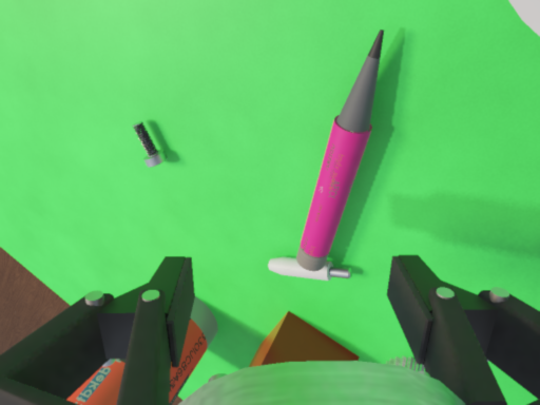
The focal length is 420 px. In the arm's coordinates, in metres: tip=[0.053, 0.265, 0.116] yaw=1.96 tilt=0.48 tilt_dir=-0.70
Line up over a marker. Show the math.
Marker: pixel (340, 165)
Spot straight below the gripper: (332, 200)
Gap right in the image ≈ 0.001 m
Gap up in the image ≈ 0.018 m
Image right, in the arm's axes = (cos(yaw), sin(yaw)) = (cos(1.96), sin(1.96)) = (-0.379, 0.925)
Image up, in the arm's axes = (-sin(yaw), cos(yaw)) = (-0.925, -0.379)
Move = gap right × image right + gap up × image up = 0.001 × (-0.379, 0.925) + 0.018 × (-0.925, -0.379) = (-0.017, -0.006) m
Goal = tip + move = (0.053, 0.265) + (-0.017, -0.006) = (0.036, 0.259) m
Length of the move = √((-0.017)² + (-0.006)²) = 0.018 m
Lined up before the move (within 0.02 m)? 0.018 < 0.02, so yes
